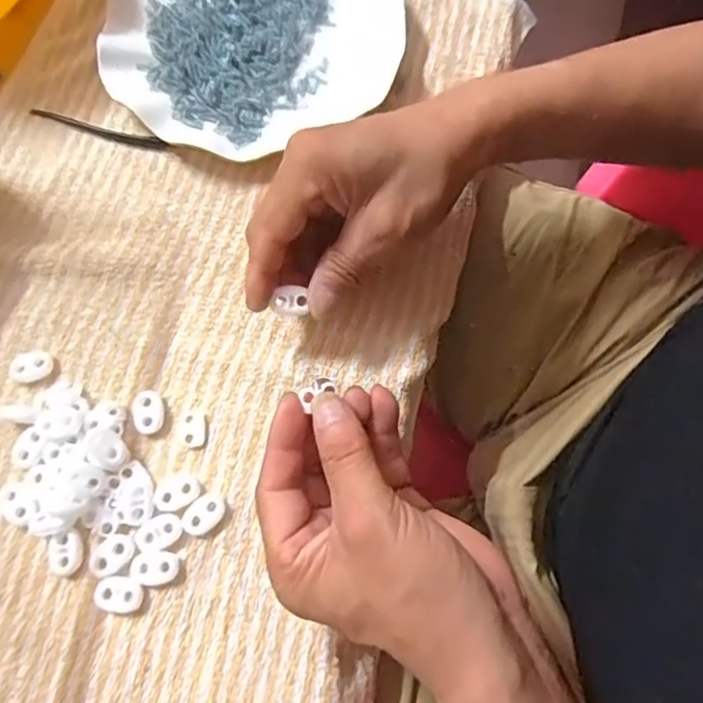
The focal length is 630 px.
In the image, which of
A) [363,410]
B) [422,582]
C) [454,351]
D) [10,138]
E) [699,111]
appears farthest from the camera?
[454,351]

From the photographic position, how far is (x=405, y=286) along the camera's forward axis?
0.364 metres

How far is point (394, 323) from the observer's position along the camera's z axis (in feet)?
1.177

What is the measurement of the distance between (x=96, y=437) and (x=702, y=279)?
36.5 centimetres

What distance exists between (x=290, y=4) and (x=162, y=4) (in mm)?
82

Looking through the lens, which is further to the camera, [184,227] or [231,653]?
[184,227]

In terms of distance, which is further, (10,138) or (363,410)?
(10,138)

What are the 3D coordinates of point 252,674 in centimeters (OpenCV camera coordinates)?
(-4.7, 15.1, 30.9)

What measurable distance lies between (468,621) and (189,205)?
0.879ft

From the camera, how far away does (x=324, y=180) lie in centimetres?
27.8

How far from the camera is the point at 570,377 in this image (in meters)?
0.418

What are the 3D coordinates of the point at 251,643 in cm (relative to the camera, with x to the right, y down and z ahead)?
(-4.8, 13.8, 31.2)

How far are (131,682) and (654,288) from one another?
0.365 metres

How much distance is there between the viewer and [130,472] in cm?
32.6

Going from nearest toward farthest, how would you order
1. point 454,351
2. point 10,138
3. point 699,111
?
point 699,111, point 10,138, point 454,351

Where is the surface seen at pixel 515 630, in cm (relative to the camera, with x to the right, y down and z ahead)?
(6.5, 10.9, 25.7)

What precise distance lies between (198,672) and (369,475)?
0.137 meters

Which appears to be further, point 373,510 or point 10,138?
point 10,138

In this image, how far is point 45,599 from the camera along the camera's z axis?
317 mm

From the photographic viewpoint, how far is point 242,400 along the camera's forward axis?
339 mm

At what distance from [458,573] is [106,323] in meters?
0.230

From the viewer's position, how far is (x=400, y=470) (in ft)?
1.010

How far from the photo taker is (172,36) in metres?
0.376
